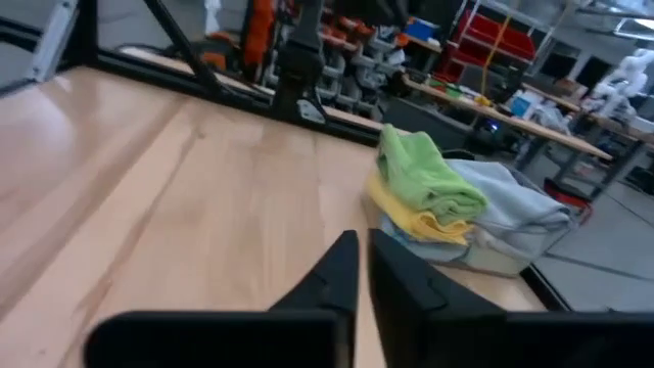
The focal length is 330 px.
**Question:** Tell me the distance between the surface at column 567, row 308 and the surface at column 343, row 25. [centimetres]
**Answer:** Somewhere around 211.1 centimetres.

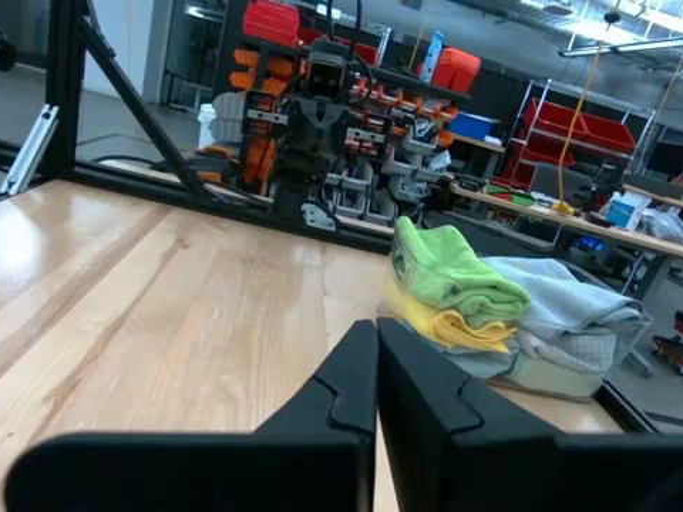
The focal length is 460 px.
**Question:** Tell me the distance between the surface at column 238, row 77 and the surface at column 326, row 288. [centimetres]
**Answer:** Somewhere around 239.4 centimetres.

